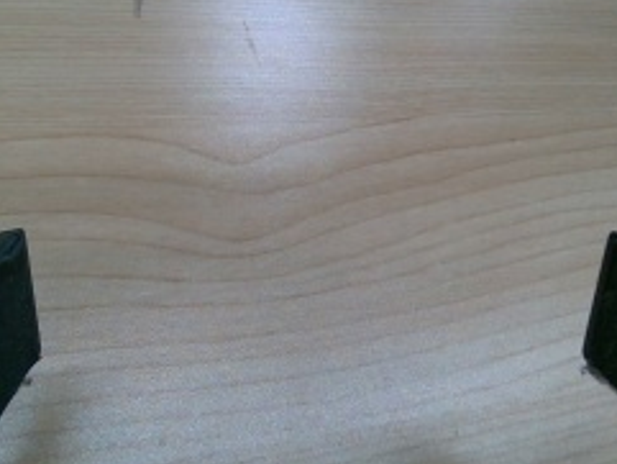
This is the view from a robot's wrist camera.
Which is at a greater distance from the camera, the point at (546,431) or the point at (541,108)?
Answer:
The point at (541,108) is farther.
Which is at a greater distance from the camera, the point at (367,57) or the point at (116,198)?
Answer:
The point at (367,57) is farther.
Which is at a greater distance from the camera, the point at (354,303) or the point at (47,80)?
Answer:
The point at (47,80) is farther.
